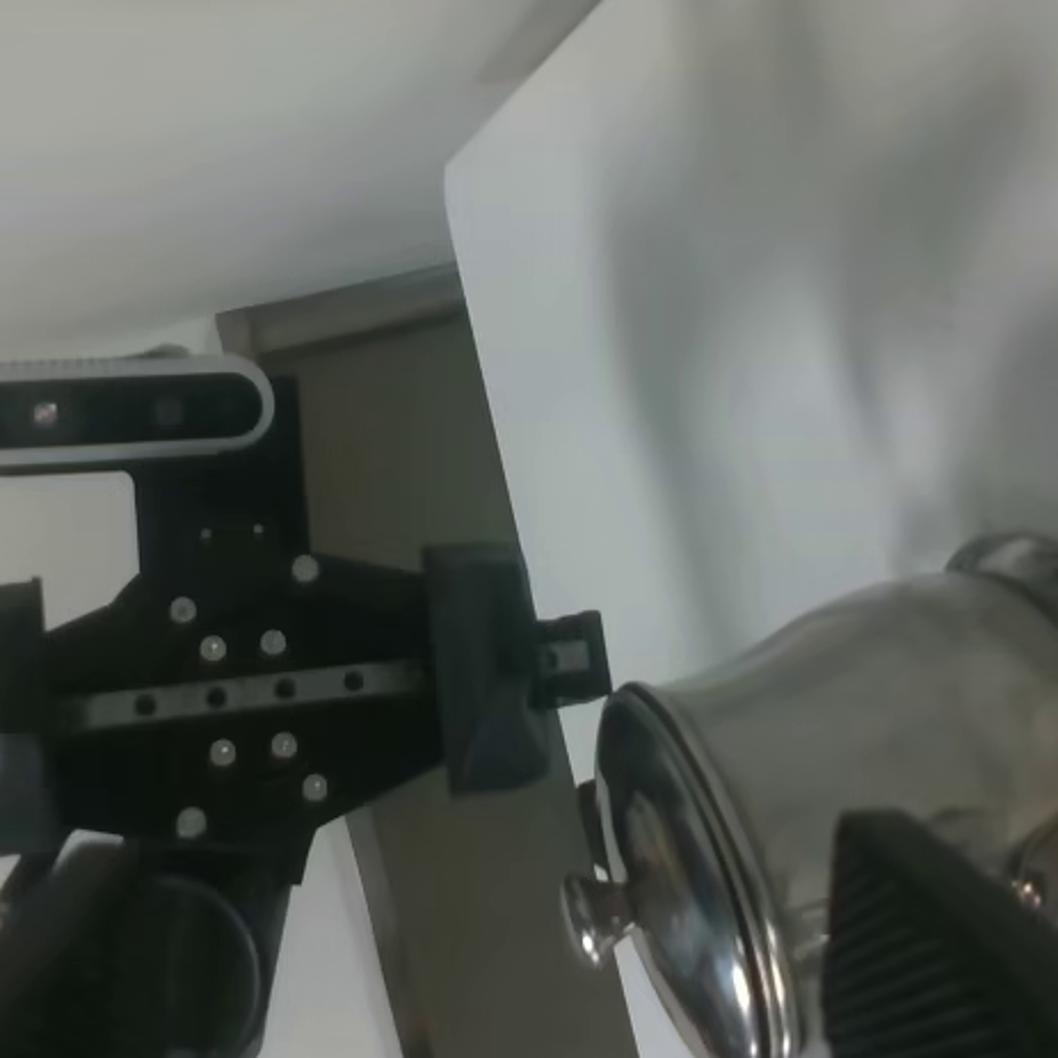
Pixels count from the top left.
Prompt: Measuring distance in pixels from the image's bottom edge, which of the stainless steel teapot or the round lid knob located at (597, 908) is closer? Answer in JSON.
Response: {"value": "the round lid knob"}

Prompt: Which way should a wrist camera swing, left or right, to re-center its view from the stainless steel teapot to the knobbed lid? Answer in JSON.
Response: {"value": "left"}

Prompt: Tapping the knobbed lid on its left edge sends it which way, away from the centre or toward the centre of the image? Answer in JSON.
Response: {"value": "away from the centre"}

Prompt: Picture a shutter sliding up over the image from the bottom. Which gets covered first: the stainless steel teapot or the round lid knob? Answer in JSON.
Response: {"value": "the round lid knob"}

Prompt: Should a rope on the stainless steel teapot be pulled leftwards to centre it in the frame? Answer in JSON.
Response: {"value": "yes"}

